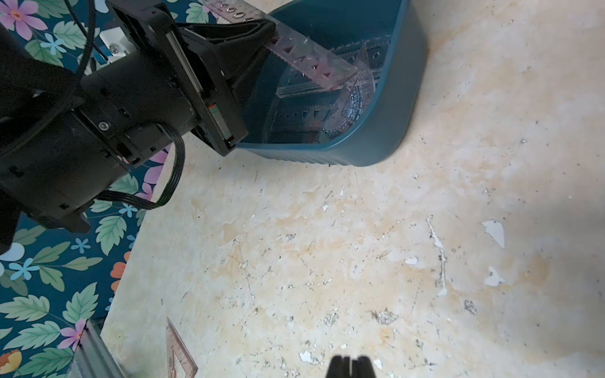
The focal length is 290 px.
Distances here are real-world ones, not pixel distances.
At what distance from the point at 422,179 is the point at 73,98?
228 mm

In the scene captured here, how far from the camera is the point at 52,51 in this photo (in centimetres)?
63.6

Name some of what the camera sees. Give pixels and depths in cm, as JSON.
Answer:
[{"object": "dark teal storage box", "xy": [391, 86], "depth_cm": 22.3}, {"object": "long pinkish stencil ruler", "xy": [315, 61], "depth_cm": 26.6}]

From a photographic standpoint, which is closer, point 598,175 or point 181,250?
point 598,175

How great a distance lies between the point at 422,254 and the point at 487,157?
0.082 metres

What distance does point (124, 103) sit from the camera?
192mm

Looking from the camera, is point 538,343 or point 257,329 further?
point 257,329

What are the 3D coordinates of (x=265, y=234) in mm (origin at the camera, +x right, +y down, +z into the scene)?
(-41, 51, 355)

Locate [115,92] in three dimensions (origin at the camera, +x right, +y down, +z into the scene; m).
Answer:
(-0.105, -0.051, 0.189)

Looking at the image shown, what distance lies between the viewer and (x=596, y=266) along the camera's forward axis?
13.8cm

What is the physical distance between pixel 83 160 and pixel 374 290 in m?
0.207

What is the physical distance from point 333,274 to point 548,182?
180 millimetres

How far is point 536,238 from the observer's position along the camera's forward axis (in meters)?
0.163

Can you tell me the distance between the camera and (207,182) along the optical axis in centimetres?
50.6

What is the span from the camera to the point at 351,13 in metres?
0.309

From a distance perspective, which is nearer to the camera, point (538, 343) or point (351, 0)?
point (538, 343)

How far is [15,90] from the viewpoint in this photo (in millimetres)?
171

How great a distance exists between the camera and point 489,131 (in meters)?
0.204
